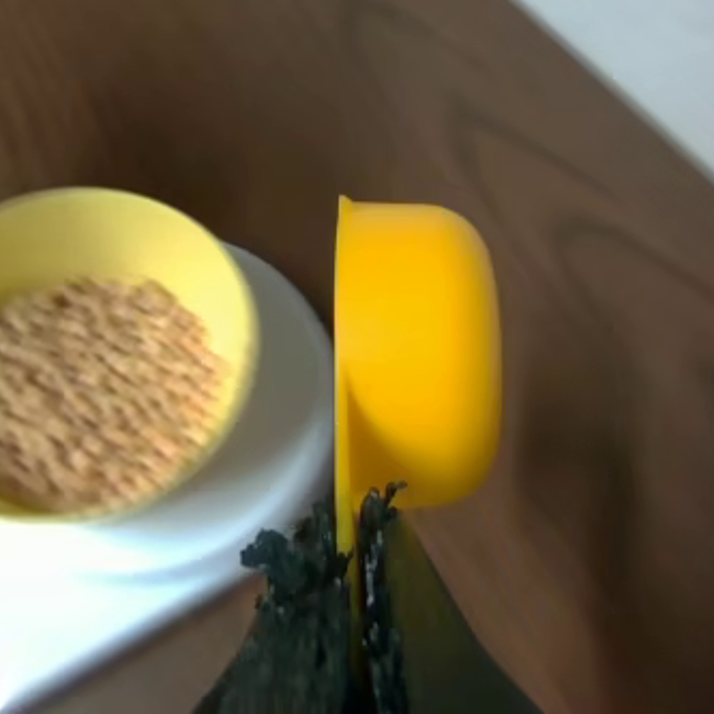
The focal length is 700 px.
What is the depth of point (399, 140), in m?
0.393
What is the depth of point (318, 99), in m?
0.403
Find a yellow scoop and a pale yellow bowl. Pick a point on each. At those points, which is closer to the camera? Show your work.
Yellow scoop: at (417, 324), depth ≈ 11.5 cm
Pale yellow bowl: at (61, 234), depth ≈ 25.9 cm
Depths: 11.5 < 25.9
Answer: yellow scoop
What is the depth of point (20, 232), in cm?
25.2
